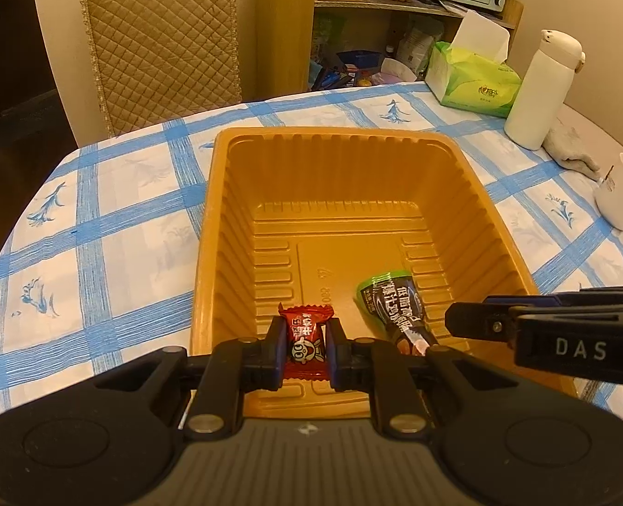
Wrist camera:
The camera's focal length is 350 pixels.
(1) What margin of depth does the green tissue box seen at 471,81 have over the red wrapped candy seen at 305,341? Measure in meters. A rough figure will do. Format: JSON
Solution: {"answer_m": 0.29}
(2) Is it the case that the grey rag seen at 573,147 is closer to the camera than the orange plastic tray seen at 224,244? Format: JSON
Solution: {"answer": false}
(3) distance the red wrapped candy seen at 305,341 and the grey rag seen at 573,147
Measure in meters. A rough figure will do. Format: JSON
Solution: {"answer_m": 0.52}
(4) I'm trying to figure out how much farther back the white bottle seen at 540,92 is than the point at 475,400. Any idea? Measure in meters. A rough figure will do. Format: JSON
Solution: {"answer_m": 0.29}
(5) For this image, determine the depth of the point at 240,101. Measure in meters. A rough figure will do. Format: JSON
Solution: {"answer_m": 0.98}
(6) Quick one: depth of the quilted chair seen at 161,37? Measure in meters. A rough figure will do. Format: JSON
Solution: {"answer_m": 0.73}
